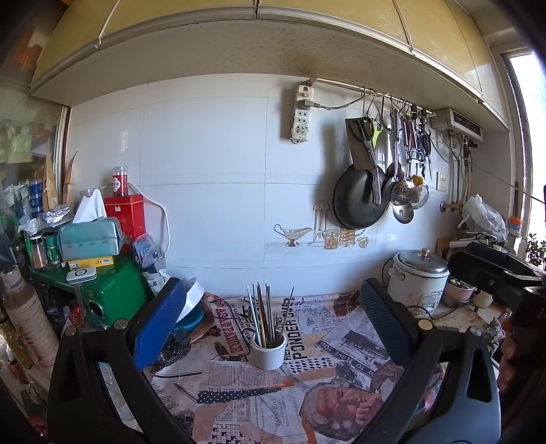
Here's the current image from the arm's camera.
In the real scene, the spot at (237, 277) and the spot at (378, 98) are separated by 86.1 centimetres, point to point.
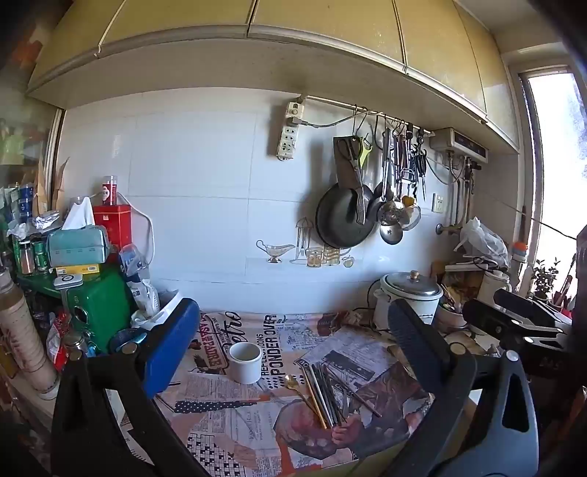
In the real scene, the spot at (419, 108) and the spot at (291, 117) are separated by 45.3 centimetres, point to point.
